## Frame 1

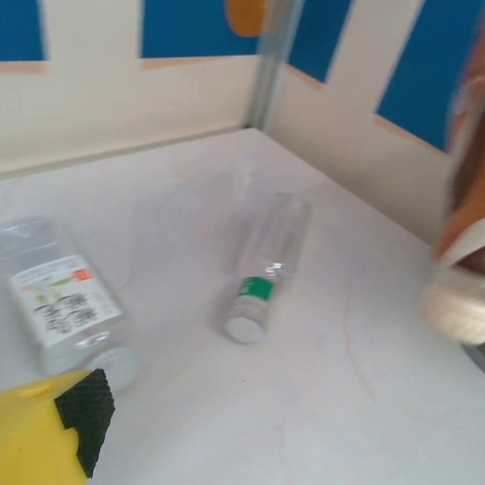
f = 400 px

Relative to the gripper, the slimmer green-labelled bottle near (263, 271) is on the left.
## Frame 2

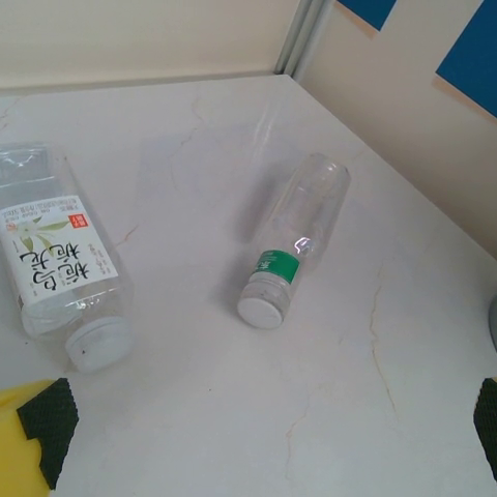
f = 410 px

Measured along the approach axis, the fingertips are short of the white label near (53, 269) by 163 mm.
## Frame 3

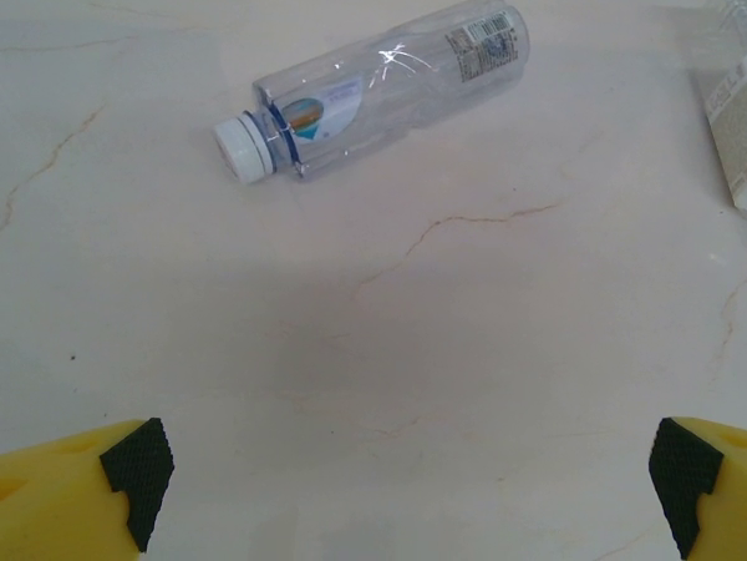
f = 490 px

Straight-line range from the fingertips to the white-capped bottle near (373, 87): 198 mm.
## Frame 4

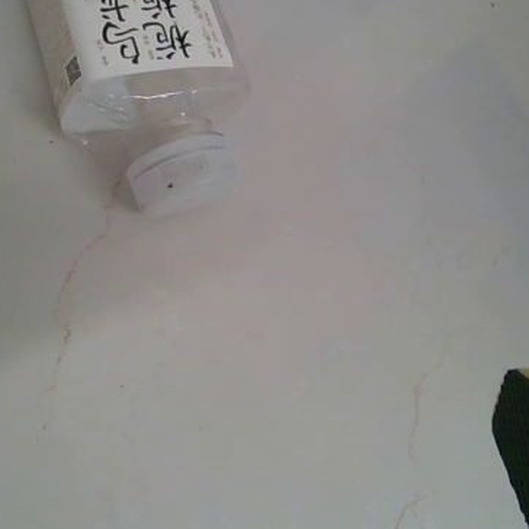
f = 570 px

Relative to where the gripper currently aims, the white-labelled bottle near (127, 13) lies 29 mm left and 39 mm up.
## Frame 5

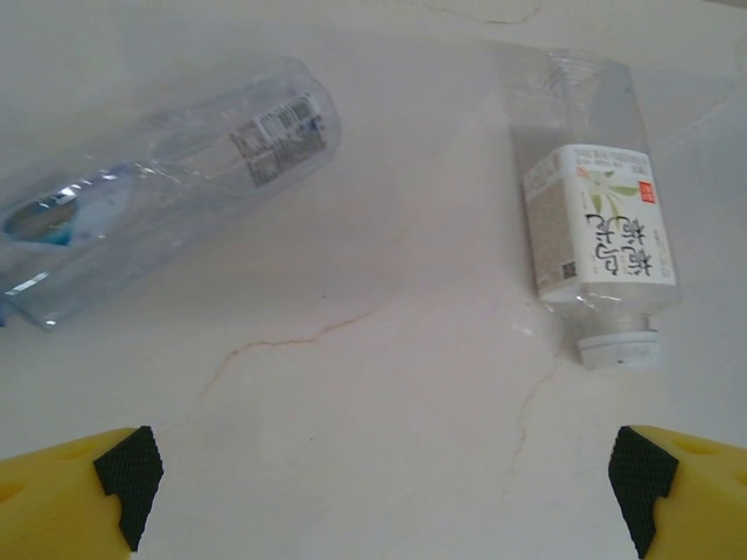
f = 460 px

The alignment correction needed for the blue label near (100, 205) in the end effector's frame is 106 mm left and 22 mm up.
